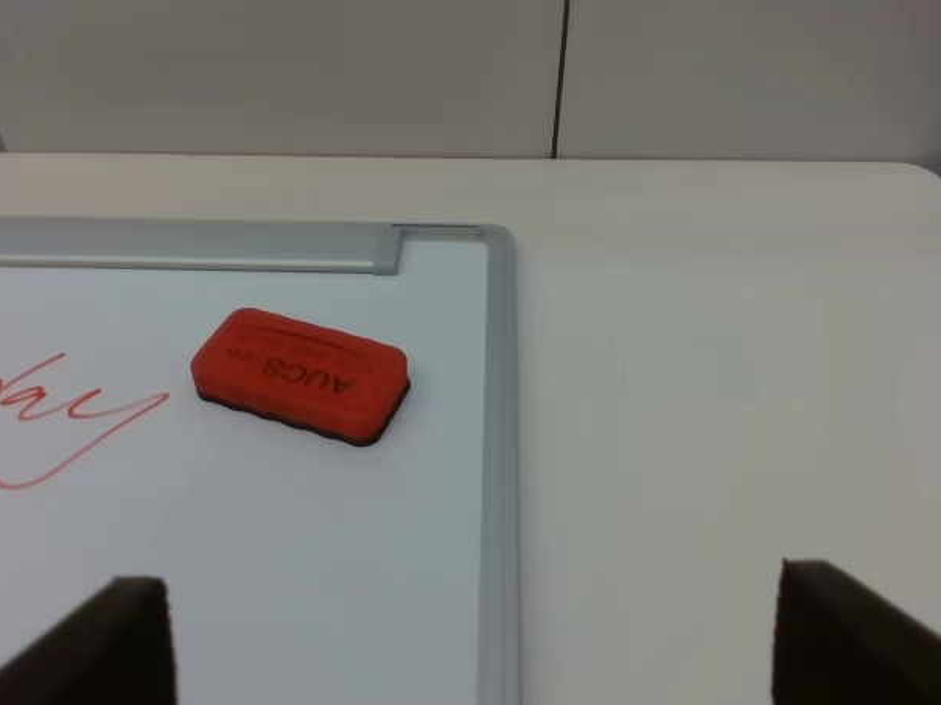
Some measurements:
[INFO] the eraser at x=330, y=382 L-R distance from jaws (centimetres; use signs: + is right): -4.9
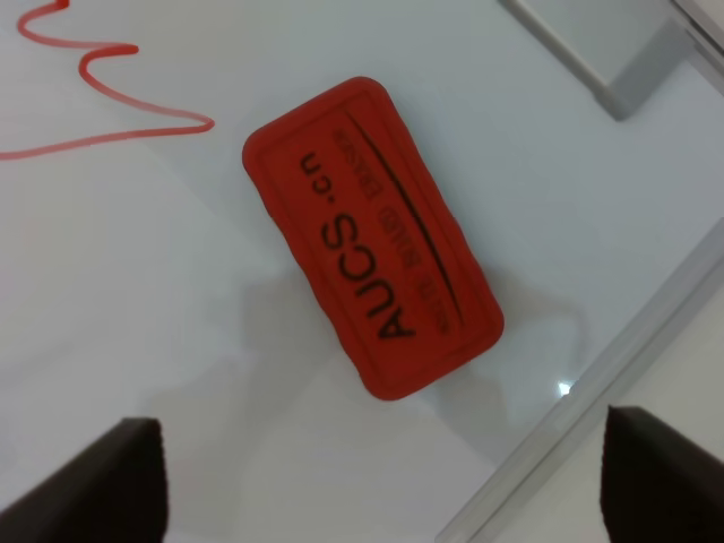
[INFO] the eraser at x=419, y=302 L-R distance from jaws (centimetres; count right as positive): +2.2
